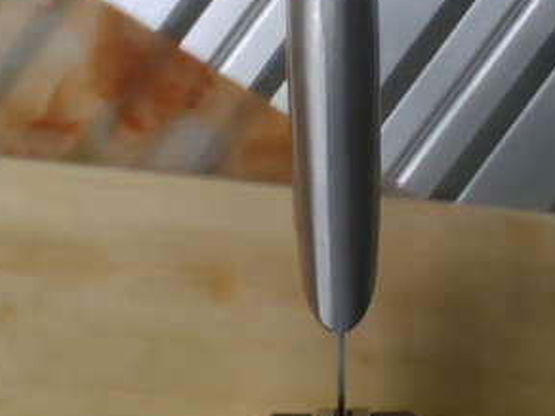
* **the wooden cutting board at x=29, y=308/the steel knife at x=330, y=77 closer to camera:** The steel knife
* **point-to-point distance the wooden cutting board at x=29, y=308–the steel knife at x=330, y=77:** 20.2 cm
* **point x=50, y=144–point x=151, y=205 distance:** 5.1 cm
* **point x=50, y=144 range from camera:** 33.1 cm
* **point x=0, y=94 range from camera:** 33.2 cm
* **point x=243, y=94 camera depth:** 32.6 cm
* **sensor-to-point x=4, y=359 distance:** 31.5 cm
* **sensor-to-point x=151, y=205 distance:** 31.0 cm
